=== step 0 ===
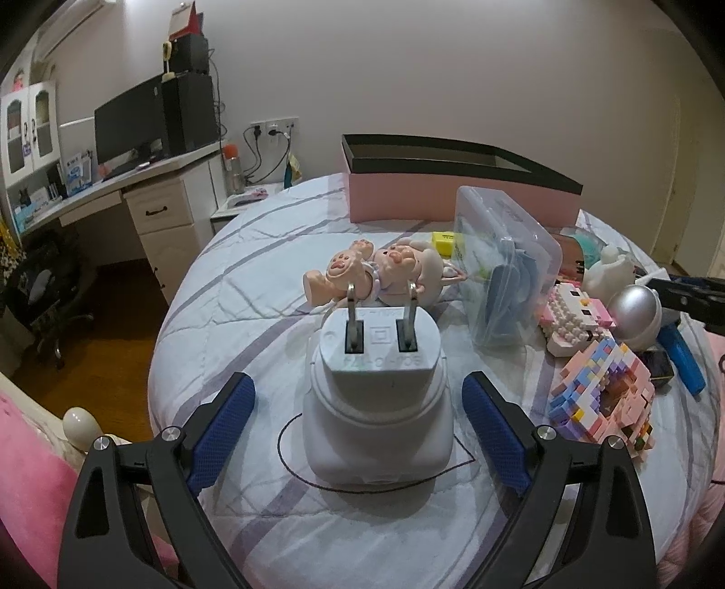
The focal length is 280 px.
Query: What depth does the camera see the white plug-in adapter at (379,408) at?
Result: 6.5cm
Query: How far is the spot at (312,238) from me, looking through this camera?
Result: 21.6cm
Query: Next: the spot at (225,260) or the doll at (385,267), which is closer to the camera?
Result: the doll at (385,267)
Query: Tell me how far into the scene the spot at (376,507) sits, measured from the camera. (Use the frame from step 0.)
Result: 7.2cm
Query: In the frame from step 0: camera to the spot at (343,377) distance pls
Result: 6.3cm
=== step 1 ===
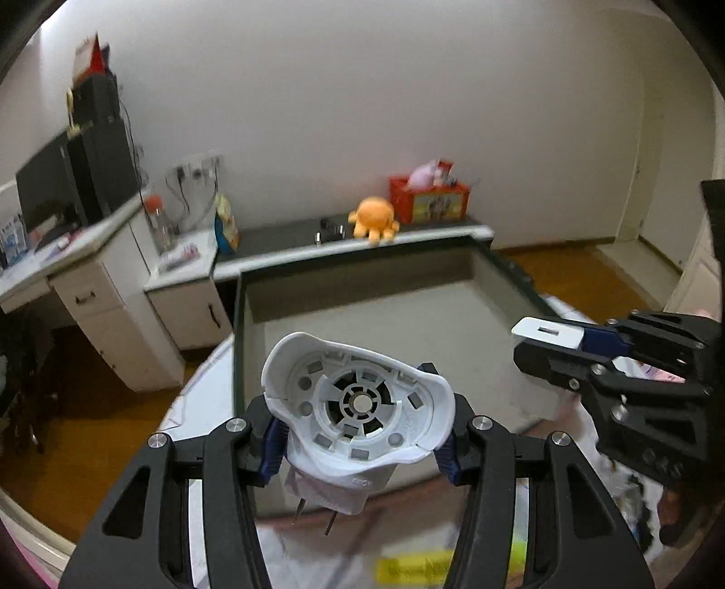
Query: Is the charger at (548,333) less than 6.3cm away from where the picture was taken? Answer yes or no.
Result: no
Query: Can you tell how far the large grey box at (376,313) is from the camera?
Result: 29.8cm
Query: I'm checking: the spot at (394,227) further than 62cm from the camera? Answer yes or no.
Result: yes
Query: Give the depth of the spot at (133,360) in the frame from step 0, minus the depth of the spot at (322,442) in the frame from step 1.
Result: 88.5cm
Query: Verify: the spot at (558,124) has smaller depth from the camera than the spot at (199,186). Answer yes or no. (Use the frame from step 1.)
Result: no
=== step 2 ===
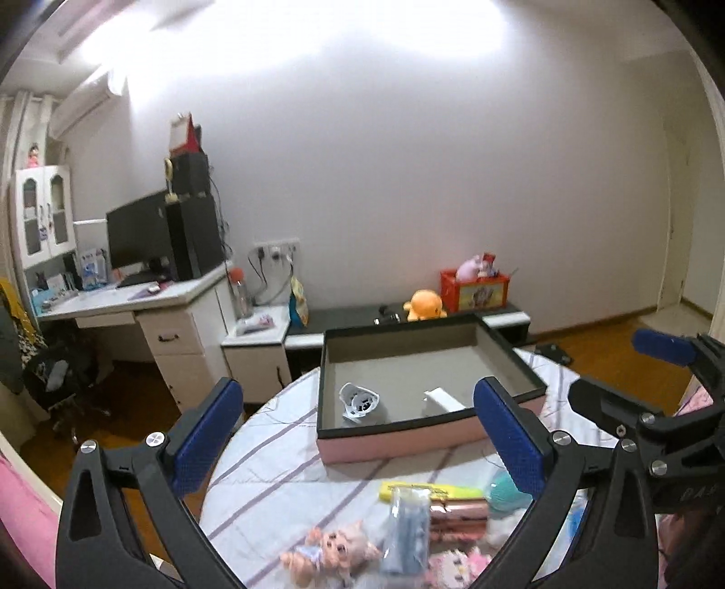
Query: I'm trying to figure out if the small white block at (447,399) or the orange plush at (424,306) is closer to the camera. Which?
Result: the small white block
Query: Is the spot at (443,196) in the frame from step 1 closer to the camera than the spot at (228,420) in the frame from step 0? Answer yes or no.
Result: no
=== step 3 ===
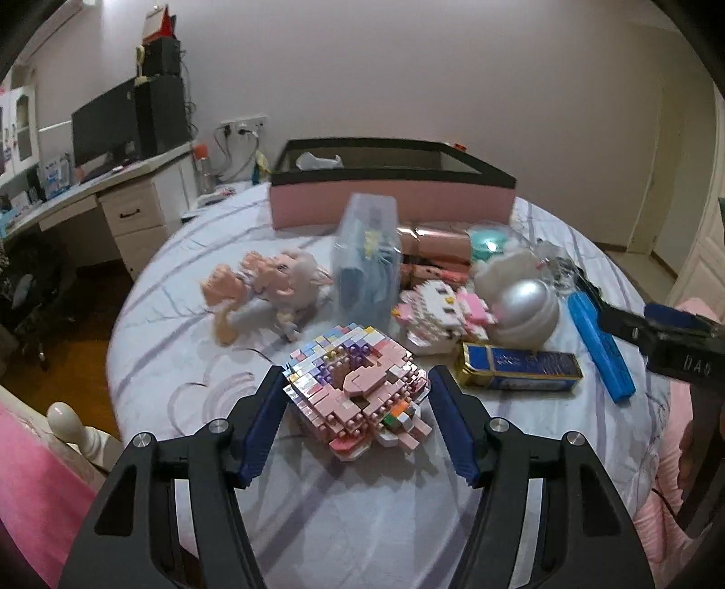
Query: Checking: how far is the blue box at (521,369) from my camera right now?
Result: 12.5cm
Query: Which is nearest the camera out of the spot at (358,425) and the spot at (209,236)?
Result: the spot at (358,425)
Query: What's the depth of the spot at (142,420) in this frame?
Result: 10.4cm
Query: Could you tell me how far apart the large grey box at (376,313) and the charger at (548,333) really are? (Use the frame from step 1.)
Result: 19.8cm
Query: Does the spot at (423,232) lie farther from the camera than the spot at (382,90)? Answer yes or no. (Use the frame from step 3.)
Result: no
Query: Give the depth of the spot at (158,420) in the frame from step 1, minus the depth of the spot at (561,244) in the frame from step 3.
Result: 60.8cm
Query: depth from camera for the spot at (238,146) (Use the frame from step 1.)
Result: 96.7cm
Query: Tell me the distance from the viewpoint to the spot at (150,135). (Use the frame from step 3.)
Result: 77.7cm
